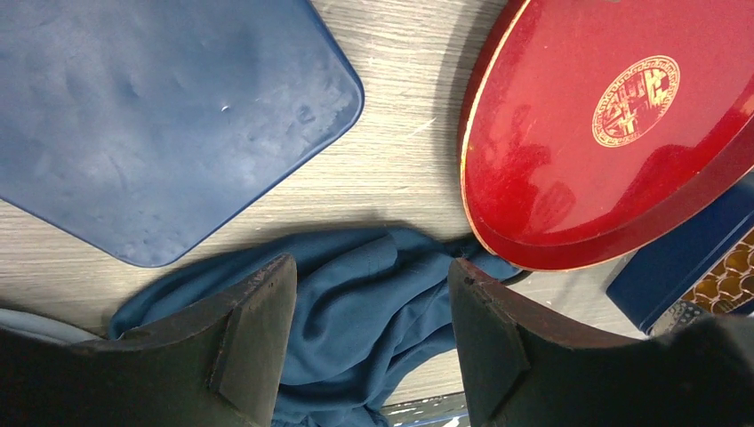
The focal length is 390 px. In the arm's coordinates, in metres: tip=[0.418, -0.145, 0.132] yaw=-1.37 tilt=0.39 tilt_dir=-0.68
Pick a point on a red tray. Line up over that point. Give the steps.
Red tray: pixel (605, 132)
Where the gripper would land: (321, 149)
Offset right in the image ≈ 0.220 m
Offset up in the image ≈ -0.019 m (measured in the arm's xy plane; from this camera angle, the point appears above the landing spot)
Image right, in the arm's axes = (cos(yaw), sin(yaw)) = (cos(-1.37), sin(-1.37)) = (0.199, -0.980)
Image up, in the arm's axes = (-sin(yaw), cos(yaw)) = (0.980, 0.199)
Move = offset right × image right + offset up × image up = 0.220 × (0.199, -0.980) + (-0.019) × (0.980, 0.199) = (0.025, -0.219) m
Goal = tip + move = (0.418, -0.145) + (0.025, -0.219) = (0.443, -0.364) m
Distance to move = √(0.025² + (-0.219)²) = 0.220 m
Lined up before moving (within 0.02 m)? 0.220 ≥ 0.02, so no
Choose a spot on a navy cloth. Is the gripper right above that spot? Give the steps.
Navy cloth: pixel (370, 328)
Where the gripper would land: (321, 149)
Offset right in the image ≈ 0.021 m
Offset up in the image ≈ -0.140 m
Image right, in the arm's axes = (cos(yaw), sin(yaw)) = (cos(-1.37), sin(-1.37)) = (0.199, -0.980)
Image up, in the arm's axes = (-sin(yaw), cos(yaw)) = (0.980, 0.199)
Move = offset right × image right + offset up × image up = 0.021 × (0.199, -0.980) + (-0.140) × (0.980, 0.199) = (-0.133, -0.048) m
Goal = tip + move = (0.418, -0.145) + (-0.133, -0.048) = (0.285, -0.193) m
Distance to move = √((-0.133)² + (-0.048)²) = 0.141 m
Lined up (within 0.02 m)? 0.141 ≥ 0.02, so no
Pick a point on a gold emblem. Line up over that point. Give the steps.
Gold emblem: pixel (637, 98)
Where the gripper would land: (321, 149)
Offset right in the image ≈ 0.235 m
Offset up in the image ≈ 0.007 m
Image right, in the arm's axes = (cos(yaw), sin(yaw)) = (cos(-1.37), sin(-1.37)) = (0.199, -0.980)
Image up, in the arm's axes = (-sin(yaw), cos(yaw)) = (0.980, 0.199)
Move = offset right × image right + offset up × image up = 0.235 × (0.199, -0.980) + 0.007 × (0.980, 0.199) = (0.054, -0.229) m
Goal = tip + move = (0.418, -0.145) + (0.054, -0.229) = (0.472, -0.374) m
Distance to move = √(0.054² + (-0.229)²) = 0.235 m
Lined up before moving (within 0.02 m)? 0.235 ≥ 0.02, so no
